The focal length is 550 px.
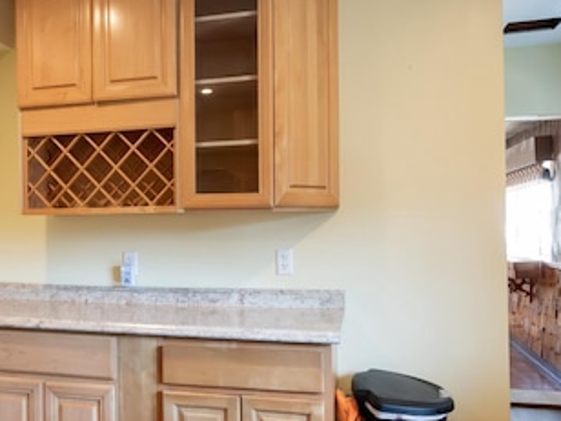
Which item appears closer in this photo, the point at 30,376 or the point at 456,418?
the point at 30,376

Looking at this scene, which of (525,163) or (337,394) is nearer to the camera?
(337,394)

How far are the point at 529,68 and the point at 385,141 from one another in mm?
2175

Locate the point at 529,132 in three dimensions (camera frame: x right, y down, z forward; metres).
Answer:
(2.17, -0.68, 5.47)

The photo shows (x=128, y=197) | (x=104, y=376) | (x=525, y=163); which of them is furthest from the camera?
(x=525, y=163)

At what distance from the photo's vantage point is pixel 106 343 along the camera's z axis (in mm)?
1879

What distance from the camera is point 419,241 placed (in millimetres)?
2402

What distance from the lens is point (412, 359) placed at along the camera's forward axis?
2366 mm

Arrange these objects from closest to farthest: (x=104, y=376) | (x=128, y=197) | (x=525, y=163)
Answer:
1. (x=104, y=376)
2. (x=128, y=197)
3. (x=525, y=163)

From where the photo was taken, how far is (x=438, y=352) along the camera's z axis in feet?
7.74

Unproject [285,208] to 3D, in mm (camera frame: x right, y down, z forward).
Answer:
(5, -3, 2210)

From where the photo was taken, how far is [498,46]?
2.42 meters

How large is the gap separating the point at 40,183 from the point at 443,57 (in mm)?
1775

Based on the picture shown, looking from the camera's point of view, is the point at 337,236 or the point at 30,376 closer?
the point at 30,376

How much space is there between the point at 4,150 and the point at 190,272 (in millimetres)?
1174

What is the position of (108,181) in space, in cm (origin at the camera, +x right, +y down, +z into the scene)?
(-75, -13, 232)

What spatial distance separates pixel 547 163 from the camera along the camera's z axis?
5.21 meters

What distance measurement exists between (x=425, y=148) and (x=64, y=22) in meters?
1.60

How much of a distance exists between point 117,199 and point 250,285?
698mm

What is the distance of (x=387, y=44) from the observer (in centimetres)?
246

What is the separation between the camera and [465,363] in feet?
7.71

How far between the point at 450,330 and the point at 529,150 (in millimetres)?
3480

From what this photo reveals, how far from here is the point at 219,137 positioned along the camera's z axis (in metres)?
2.23
